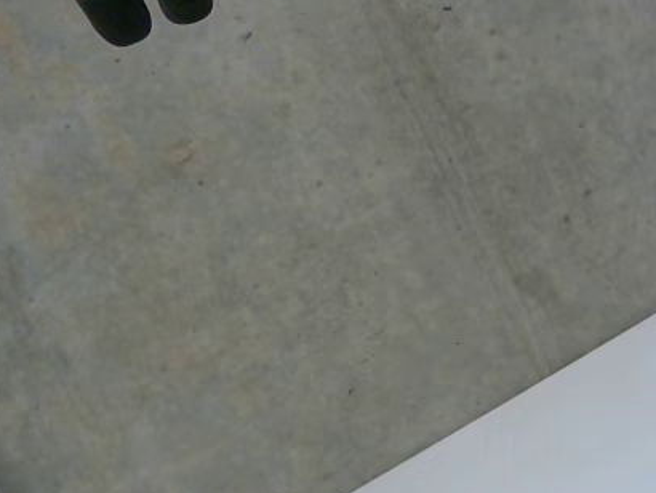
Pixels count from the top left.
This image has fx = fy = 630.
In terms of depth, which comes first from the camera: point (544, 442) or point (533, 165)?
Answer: Point (544, 442).
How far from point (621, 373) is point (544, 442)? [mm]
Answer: 121 mm.
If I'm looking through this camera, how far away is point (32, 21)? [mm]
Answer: 631 mm.
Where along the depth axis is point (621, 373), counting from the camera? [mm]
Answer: 644 mm.
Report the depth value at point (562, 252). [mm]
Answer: 709 mm.
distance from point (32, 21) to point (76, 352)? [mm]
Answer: 335 mm.
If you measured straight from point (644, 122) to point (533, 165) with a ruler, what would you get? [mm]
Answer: 148 mm.
